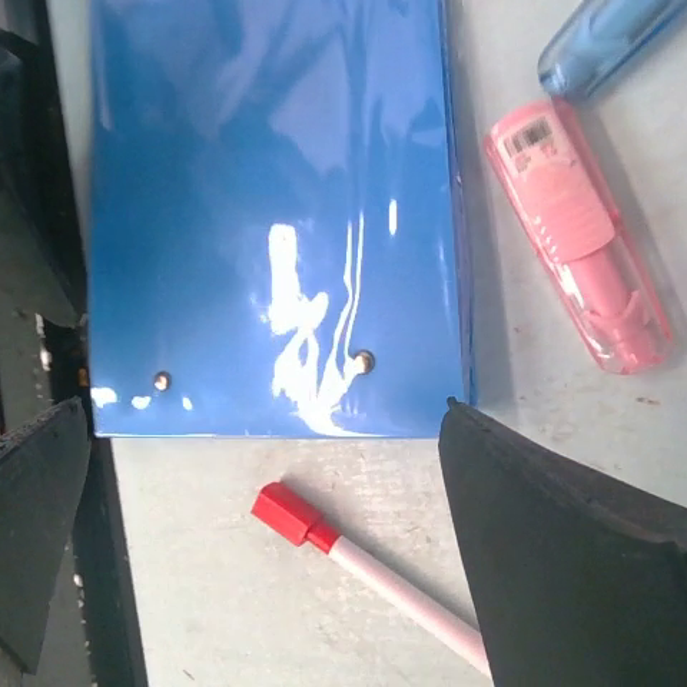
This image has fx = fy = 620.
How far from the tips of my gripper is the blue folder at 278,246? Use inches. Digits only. 3.7
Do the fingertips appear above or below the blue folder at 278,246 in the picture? below
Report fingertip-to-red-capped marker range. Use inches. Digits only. 3.7
